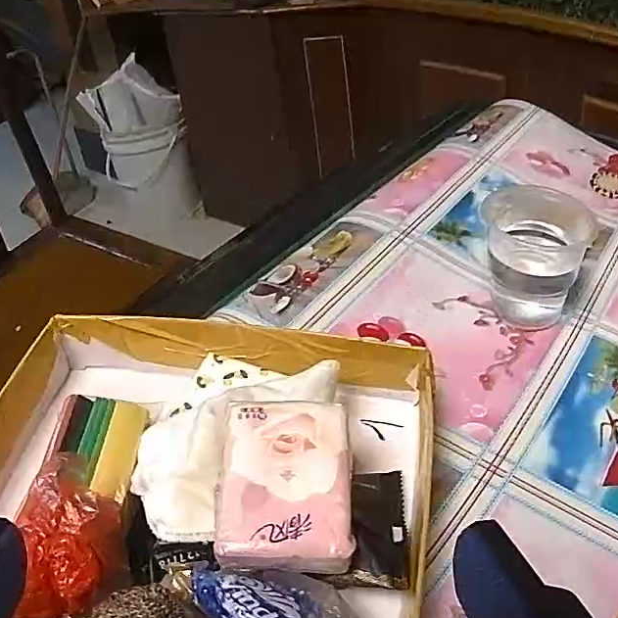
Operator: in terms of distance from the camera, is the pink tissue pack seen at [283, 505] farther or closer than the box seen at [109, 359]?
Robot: closer
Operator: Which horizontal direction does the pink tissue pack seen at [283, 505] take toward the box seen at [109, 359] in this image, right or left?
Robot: left
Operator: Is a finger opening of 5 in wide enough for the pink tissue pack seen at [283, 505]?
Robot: yes
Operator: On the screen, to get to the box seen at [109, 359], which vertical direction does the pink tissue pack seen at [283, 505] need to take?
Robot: up
